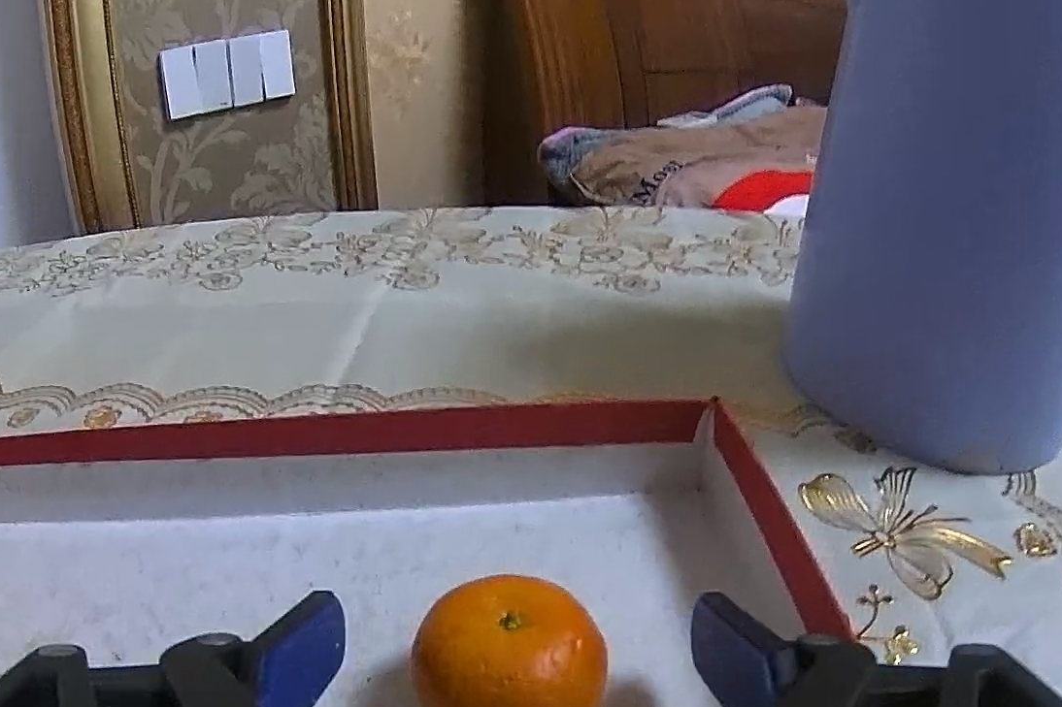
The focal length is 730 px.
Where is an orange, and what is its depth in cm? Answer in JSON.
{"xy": [508, 659], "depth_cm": 14.1}
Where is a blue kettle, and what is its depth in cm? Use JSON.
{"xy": [966, 257], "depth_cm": 21.7}
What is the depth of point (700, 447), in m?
0.224
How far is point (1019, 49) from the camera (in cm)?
17.6
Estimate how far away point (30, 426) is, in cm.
27.9
